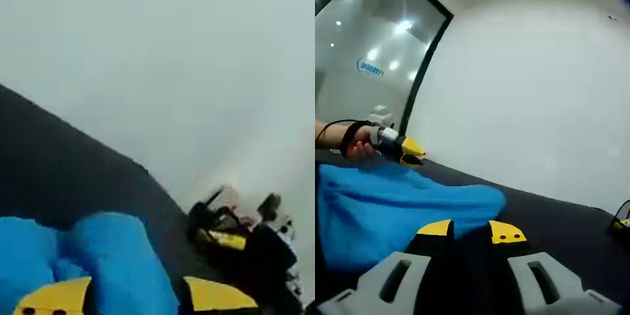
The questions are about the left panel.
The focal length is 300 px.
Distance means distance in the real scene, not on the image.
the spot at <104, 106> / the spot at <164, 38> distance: 0.196 m.
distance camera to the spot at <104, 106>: 0.629 m.
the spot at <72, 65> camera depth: 0.516 m.
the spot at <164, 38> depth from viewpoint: 0.600 m.
